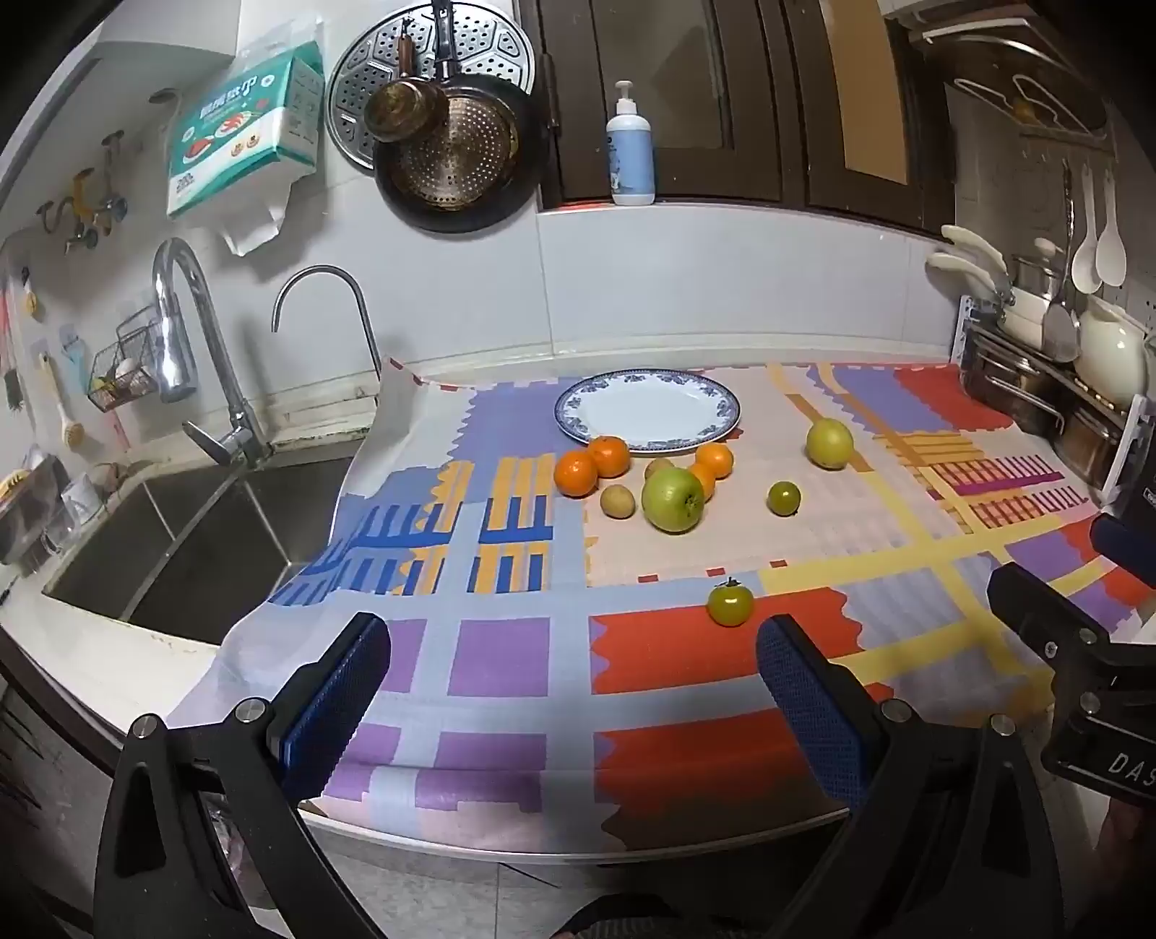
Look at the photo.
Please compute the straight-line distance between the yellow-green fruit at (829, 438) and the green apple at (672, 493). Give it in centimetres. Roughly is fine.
19 centimetres
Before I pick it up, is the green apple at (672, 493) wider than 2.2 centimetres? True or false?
True.
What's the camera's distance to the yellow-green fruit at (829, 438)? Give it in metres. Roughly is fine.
About 0.37 metres from the camera.
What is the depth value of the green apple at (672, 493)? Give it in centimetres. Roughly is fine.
Around 32 centimetres.
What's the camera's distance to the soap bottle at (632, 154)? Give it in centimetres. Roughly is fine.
I'd estimate 45 centimetres.
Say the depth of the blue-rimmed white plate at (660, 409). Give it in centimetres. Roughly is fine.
Estimated at 52 centimetres.
